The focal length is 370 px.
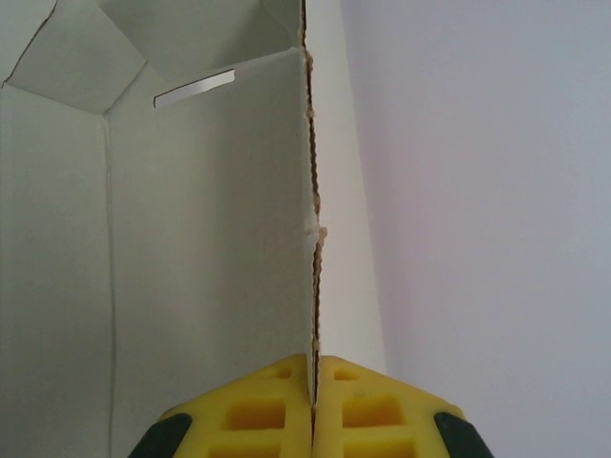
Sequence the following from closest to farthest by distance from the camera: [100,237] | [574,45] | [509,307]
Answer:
[100,237]
[574,45]
[509,307]

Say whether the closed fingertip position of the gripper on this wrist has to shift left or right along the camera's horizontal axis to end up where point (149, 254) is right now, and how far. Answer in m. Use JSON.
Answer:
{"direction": "left", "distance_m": 0.064}

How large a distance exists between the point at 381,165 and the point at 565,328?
1.101 ft

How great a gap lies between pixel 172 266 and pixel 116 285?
0.080ft

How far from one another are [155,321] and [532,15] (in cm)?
54.8

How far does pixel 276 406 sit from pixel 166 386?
90mm

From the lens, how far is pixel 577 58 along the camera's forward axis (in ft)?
1.45

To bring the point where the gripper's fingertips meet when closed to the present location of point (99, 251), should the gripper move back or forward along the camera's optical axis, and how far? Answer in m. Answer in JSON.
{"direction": "forward", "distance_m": 0.052}

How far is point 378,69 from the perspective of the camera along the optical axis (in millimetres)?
550

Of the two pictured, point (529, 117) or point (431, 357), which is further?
point (431, 357)

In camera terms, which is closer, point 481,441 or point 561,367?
point 481,441

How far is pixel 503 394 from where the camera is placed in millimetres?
542

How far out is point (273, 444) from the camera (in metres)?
0.06

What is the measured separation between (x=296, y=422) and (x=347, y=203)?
42.0 centimetres

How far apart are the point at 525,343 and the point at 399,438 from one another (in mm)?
559

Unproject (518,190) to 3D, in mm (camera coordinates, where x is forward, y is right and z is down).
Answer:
(493, 281, -51)

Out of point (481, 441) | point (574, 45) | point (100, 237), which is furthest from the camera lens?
point (574, 45)

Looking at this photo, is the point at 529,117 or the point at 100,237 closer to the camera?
the point at 100,237

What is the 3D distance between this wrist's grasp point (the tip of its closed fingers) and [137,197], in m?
0.10

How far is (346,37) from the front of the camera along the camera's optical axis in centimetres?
55.7

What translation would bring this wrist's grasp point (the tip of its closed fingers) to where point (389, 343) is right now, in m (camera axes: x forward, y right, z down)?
(0.514, 0.132, 0.152)

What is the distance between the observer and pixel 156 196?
152mm

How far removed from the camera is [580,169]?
458mm

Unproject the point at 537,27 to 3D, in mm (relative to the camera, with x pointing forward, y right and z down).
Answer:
(455, 283, -249)

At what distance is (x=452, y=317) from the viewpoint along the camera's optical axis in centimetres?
56.0

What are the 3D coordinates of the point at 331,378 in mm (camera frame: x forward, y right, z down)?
(78, 5, 32)

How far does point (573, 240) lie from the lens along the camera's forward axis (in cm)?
47.3
